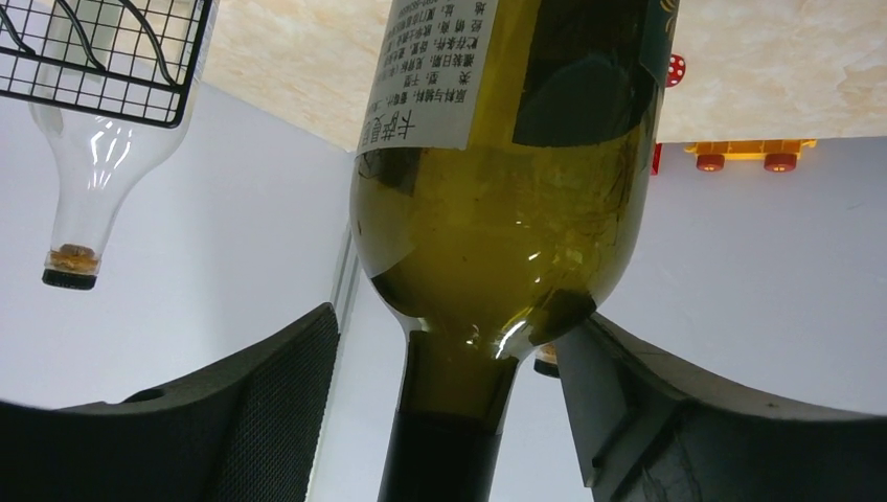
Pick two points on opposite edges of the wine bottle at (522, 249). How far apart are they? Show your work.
True span ≈ 6.1 cm
Opposite edges: (350, 220), (624, 267)
Span in pixels = √((624 − 350)² + (267 − 220)²) = 278 px
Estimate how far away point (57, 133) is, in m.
0.290
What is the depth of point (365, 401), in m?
0.752
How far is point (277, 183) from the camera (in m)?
0.705
